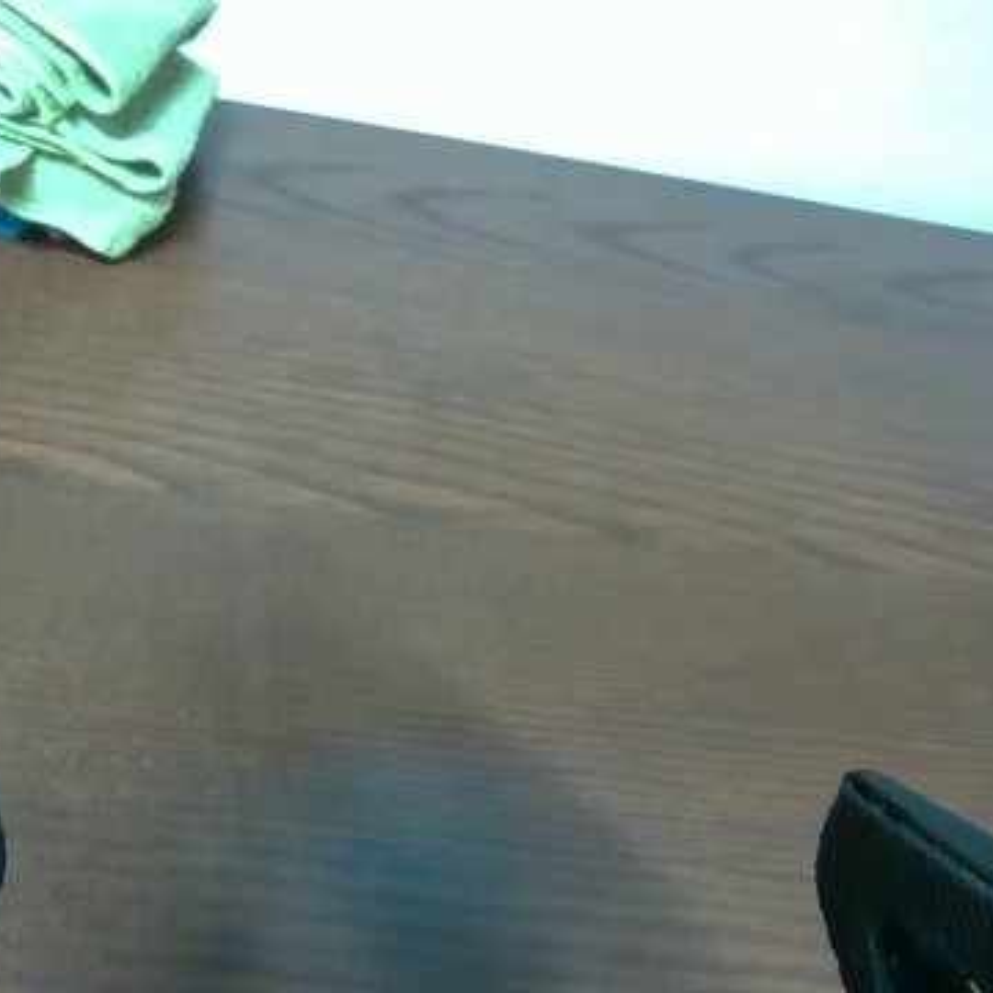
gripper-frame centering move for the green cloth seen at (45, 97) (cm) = left 14.6, up 5.9
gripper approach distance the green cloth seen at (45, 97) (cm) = 32.7
